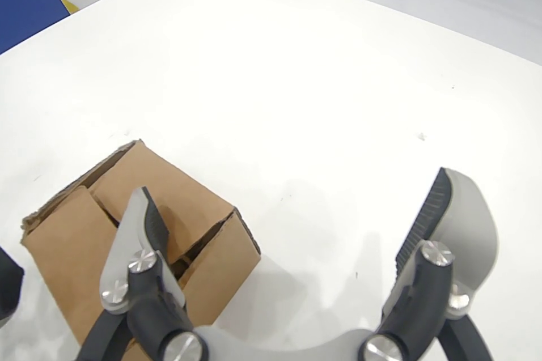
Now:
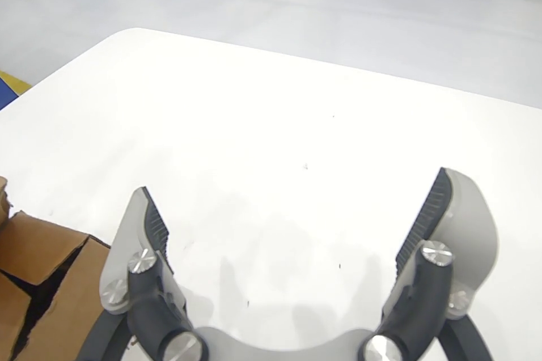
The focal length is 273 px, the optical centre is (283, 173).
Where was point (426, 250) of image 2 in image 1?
on the gripper
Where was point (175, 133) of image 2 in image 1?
[267, 69]
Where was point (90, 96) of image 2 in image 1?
[170, 16]
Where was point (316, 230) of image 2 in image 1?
hidden
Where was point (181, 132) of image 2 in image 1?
[274, 70]
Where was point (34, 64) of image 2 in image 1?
out of view
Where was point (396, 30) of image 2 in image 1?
[468, 17]
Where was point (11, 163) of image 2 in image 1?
[82, 69]
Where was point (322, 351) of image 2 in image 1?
on the gripper
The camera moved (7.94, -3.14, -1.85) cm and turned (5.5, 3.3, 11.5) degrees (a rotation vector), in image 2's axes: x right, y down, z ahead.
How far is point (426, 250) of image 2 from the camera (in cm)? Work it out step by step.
In image 1: it moves with the camera, so can't triangulate
Estimated depth ≈ 7.7 cm
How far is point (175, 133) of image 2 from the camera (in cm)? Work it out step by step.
In image 1: (267, 69)
Lens distortion: small
With the camera's turn undone = (267, 69) rotated by (-5.5, -3.3, -11.5) degrees = (235, 104)
Parallax in x = 235 − 175 = 60 px
Pixels from centre = 235 − 283 = -48 px
Depth = (focal length × move right − pixels from centre × move ahead) / parallax = (273 × 7.94 − (-48) × (-1.85)) / 60 = (2167.62 − 88.8) / 60 = 2078.82 / 60 = 34.6 cm
